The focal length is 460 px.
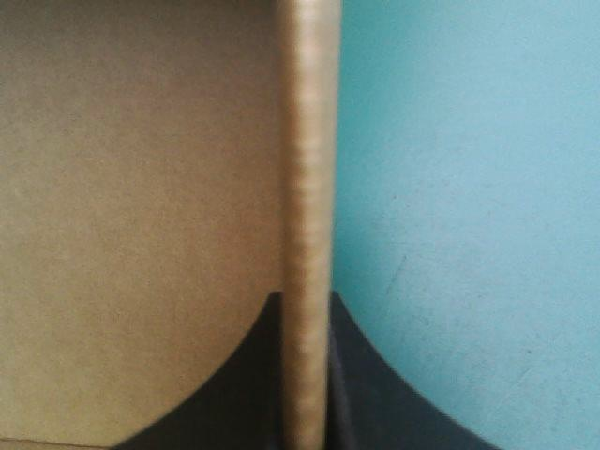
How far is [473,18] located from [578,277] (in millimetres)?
176

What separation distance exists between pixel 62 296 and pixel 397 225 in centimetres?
18.5

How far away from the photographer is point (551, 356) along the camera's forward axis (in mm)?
249

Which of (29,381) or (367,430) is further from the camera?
(29,381)

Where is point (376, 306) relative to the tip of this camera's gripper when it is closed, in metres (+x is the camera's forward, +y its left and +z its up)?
(0.150, -0.044, -0.028)

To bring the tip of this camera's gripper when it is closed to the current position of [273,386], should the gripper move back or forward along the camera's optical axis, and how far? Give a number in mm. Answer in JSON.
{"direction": "back", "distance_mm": 46}

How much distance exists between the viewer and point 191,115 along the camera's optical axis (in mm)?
149

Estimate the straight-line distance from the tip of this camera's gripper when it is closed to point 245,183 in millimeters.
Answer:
53

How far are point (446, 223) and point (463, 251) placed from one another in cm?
1.9

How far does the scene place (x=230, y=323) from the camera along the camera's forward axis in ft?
0.55

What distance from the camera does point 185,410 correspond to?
0.07 metres

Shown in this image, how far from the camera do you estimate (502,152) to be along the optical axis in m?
0.28

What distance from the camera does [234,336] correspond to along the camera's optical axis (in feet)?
0.56

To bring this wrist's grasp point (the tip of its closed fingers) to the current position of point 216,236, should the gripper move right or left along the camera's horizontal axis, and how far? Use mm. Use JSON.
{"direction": "left", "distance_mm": 30}

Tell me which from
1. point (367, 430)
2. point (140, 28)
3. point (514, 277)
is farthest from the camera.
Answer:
point (514, 277)

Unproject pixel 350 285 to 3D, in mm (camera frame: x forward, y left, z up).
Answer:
(279, -31, -49)

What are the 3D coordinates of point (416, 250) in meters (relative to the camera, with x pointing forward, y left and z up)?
(0.276, -0.070, -0.028)

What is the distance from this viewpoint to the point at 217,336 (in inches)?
6.70

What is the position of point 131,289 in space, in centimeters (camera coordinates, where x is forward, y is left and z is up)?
(16.8, 6.0, -3.1)

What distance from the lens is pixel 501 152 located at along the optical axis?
11.10 inches

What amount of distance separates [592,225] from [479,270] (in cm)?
6.6

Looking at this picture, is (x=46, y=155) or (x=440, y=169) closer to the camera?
(x=46, y=155)

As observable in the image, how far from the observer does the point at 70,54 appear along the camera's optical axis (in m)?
0.14

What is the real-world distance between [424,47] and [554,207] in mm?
132

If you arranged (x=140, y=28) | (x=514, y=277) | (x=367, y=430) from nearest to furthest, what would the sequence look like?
(x=367, y=430) → (x=140, y=28) → (x=514, y=277)

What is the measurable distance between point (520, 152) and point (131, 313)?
233mm

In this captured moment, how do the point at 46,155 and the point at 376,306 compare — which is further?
the point at 376,306
